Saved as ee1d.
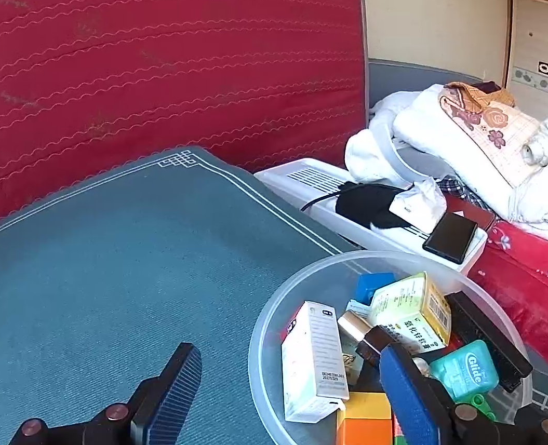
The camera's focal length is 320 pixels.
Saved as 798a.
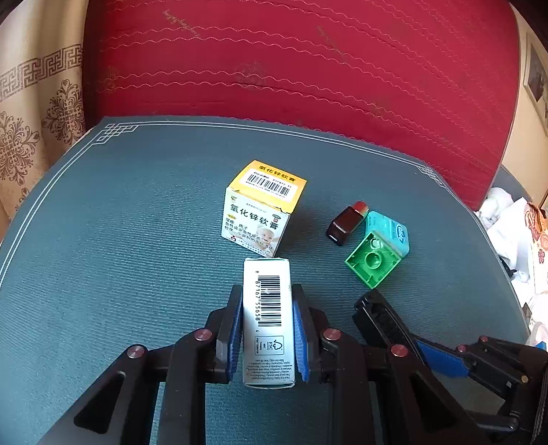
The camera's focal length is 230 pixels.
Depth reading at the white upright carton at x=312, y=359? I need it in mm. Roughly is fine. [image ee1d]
181
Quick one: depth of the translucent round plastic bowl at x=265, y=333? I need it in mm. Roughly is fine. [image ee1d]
222
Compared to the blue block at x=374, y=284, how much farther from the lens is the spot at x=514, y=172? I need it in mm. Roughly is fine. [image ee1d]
640
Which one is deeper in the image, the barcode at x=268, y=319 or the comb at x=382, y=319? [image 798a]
comb
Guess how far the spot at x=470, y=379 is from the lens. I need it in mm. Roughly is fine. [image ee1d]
175
